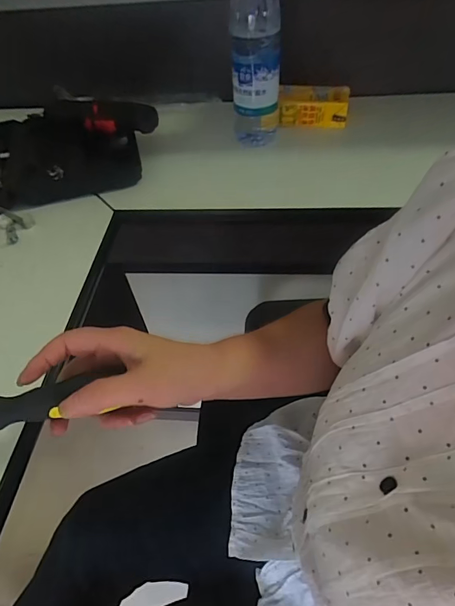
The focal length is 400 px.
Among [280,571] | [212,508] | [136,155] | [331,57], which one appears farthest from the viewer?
[331,57]

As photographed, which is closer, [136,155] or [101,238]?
[101,238]

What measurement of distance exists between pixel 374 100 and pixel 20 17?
55.7 cm

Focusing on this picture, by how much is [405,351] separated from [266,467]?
0.901ft

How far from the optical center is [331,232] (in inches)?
20.27

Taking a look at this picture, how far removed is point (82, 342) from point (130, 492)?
311mm

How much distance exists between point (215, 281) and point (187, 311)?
8.1cm

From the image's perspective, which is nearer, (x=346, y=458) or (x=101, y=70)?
(x=346, y=458)

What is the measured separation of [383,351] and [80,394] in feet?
0.678

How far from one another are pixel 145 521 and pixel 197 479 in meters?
0.079

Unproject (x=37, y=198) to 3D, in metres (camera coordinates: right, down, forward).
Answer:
(-0.252, -0.139, 0.527)

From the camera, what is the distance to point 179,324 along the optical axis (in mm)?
697

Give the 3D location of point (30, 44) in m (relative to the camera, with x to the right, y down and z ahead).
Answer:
(-0.319, -0.418, 0.642)

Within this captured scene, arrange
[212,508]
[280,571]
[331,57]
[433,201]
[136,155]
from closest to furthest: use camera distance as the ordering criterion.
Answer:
1. [433,201]
2. [280,571]
3. [212,508]
4. [136,155]
5. [331,57]

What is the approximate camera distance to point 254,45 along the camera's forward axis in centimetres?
47.8

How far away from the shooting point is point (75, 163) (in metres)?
0.550

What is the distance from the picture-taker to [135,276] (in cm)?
64.8

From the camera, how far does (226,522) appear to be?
452mm

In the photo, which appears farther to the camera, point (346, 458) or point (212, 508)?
point (212, 508)

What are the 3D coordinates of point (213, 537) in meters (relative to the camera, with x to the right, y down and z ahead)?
(-0.016, 0.268, 0.453)

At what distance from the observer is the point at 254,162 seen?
1.810 feet

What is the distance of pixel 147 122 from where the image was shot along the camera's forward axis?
53.5 centimetres

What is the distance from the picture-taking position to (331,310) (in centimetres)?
35.8
